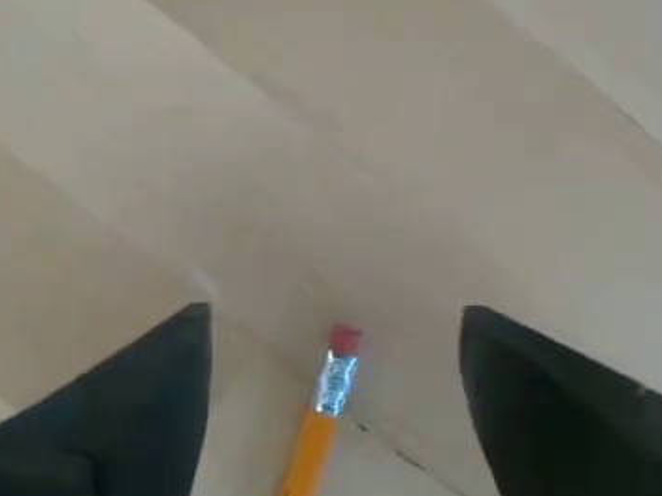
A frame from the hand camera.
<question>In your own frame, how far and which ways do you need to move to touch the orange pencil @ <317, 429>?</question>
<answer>It's 0.2 cm left, 3.2 cm down and 1.4 cm forward.</answer>
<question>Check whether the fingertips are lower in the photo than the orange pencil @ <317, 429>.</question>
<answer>No.</answer>
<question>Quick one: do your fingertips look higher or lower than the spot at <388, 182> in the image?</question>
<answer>In the image, the fingertips appear lower than the spot at <388, 182>.</answer>
